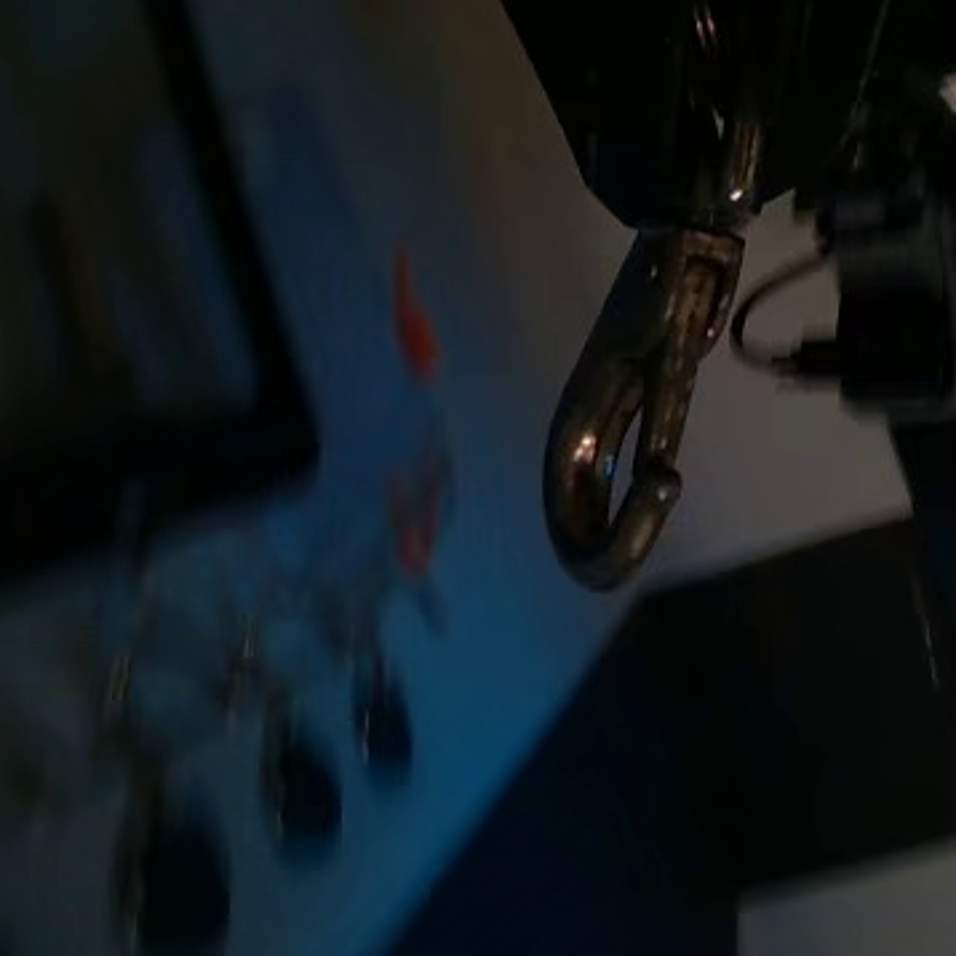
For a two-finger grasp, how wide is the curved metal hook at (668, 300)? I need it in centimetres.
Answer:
1.1 cm
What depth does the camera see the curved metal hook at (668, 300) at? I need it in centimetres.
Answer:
9.6 cm
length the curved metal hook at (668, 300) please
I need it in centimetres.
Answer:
3.2 cm
